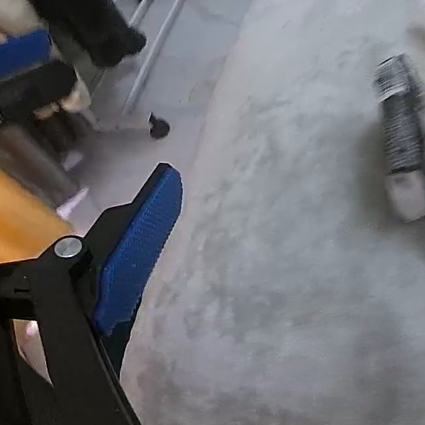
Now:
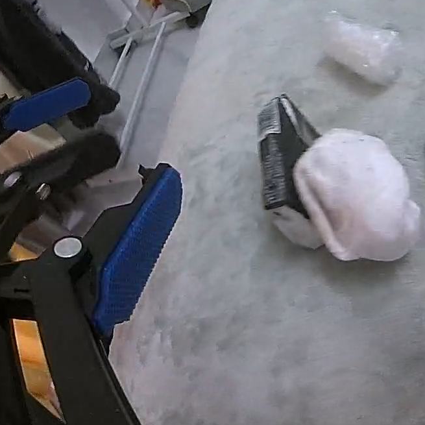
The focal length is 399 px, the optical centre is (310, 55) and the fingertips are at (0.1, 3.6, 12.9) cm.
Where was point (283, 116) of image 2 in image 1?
[407, 77]
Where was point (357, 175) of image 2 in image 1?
out of view
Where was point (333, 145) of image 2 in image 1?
out of view
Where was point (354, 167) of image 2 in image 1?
out of view
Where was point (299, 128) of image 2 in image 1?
[419, 92]
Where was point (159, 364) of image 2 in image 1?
[214, 339]
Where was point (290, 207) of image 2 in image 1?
[420, 173]
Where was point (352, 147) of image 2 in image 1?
out of view
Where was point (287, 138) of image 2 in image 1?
[413, 100]
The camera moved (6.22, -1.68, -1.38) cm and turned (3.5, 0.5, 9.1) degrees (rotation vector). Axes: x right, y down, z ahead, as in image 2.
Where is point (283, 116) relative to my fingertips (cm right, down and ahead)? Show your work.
Match in image 1: (407, 77)
Lens distortion: small
Without the rotation = (407, 77) rotated by (-3.5, -0.5, -9.1) degrees = (408, 86)
Parallax in x = 408 − 283 = 125 px
Pixels from centre = 408 − 310 = 98 px
Depth = (focal length × move right − pixels from centre × move ahead) ÷ parallax = (399 × 6.22 − 98 × (-1.38)) ÷ 125 = (2481.78 − (-135.24)) ÷ 125 = 2617.02 ÷ 125 = 20.9 cm
Right of the camera = (x − centre x) × depth ÷ focal length = (283 − 310) × 20.9 ÷ 399 = -1.4 cm
Down from the camera = (y − centre y) × depth ÷ focal length = (116 − 55) × 20.9 ÷ 399 = 3.2 cm
Offset = (right, down, depth) − fingertips = (-1.4, 3.2, 20.9) − (0.1, 3.6, 12.9) = (-1.5, -0.4, 8.0) cm
Would the fingertips close on that exact spot? no
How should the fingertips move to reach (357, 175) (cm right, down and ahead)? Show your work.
Match in image 1: out of view, so can't triangulate
Depth ≈ 16.2 cm
Right of the camera ≈ 2.0 cm
Down from the camera ≈ 5.1 cm
Offset = (right, down, depth) − fingertips = (2.0, 5.1, 16.2) − (0.1, 3.6, 12.9) = (1.9, 1.5, 3.3) cm
Would the fingertips close on that exact spot? no
